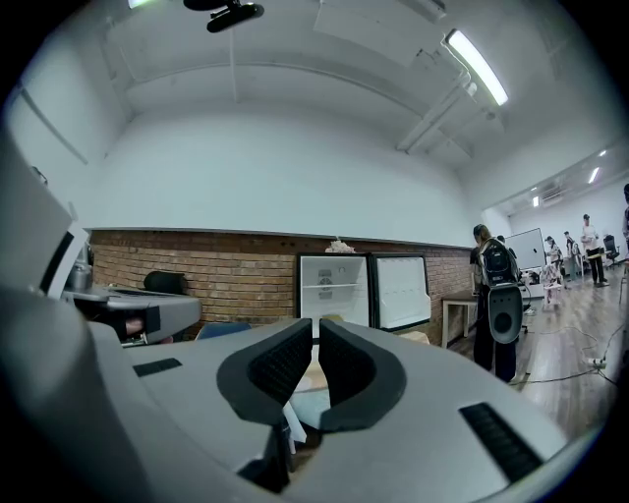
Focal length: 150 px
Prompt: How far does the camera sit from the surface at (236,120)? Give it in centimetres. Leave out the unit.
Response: 117.5

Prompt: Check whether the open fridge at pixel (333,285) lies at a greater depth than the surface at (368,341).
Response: yes

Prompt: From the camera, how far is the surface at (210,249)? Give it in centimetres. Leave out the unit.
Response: 105.8

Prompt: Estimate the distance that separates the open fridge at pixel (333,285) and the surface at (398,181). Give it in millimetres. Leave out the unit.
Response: 1486

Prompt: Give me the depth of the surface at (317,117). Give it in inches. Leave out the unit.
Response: 57.3

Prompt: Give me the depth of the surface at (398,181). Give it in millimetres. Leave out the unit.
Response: 1570

